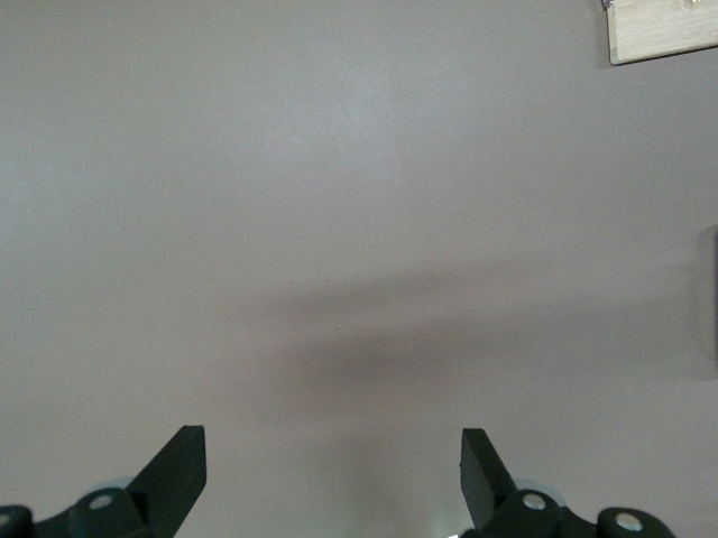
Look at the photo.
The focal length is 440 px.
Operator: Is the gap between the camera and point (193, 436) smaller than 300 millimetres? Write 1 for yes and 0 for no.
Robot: 1
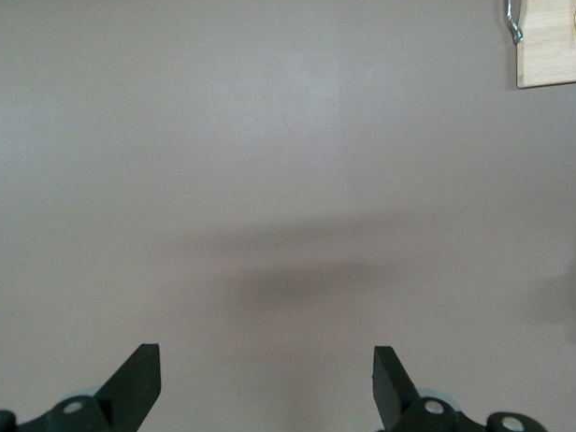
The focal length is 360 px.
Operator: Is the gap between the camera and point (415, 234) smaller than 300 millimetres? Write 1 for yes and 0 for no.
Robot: 0
